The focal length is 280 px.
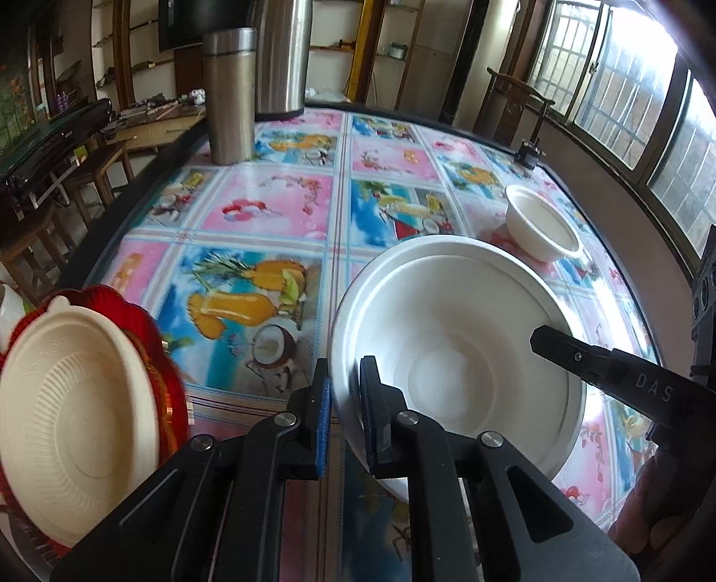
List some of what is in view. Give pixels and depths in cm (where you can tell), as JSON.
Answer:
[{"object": "large white bowl", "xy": [457, 340], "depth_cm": 16.7}, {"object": "ribbed cream plate", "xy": [76, 408]}, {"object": "counter", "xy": [278, 215], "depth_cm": 26.4}, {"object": "scalloped red plate", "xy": [148, 327], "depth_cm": 12.9}]

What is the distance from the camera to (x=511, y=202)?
265 mm

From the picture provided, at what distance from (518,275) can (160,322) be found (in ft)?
0.834

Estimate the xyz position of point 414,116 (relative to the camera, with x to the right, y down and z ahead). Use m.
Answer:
(0.171, -0.429, 0.556)

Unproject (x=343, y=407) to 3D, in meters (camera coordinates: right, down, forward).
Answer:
(0.000, 0.044, 0.100)

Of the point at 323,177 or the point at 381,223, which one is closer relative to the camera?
the point at 381,223

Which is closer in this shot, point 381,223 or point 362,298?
point 362,298

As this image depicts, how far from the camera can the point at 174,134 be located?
1658 mm

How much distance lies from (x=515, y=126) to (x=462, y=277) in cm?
175.4

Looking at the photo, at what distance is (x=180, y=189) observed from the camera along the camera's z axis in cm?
27.4

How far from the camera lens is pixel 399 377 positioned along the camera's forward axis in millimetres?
153

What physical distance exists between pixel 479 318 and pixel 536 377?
5.6 centimetres

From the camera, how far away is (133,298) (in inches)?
7.19

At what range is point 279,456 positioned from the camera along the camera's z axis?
0.064 meters

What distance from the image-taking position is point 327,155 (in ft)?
1.172

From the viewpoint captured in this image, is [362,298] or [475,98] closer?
[362,298]

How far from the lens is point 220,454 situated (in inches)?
2.55

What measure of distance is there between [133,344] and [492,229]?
14.79 inches
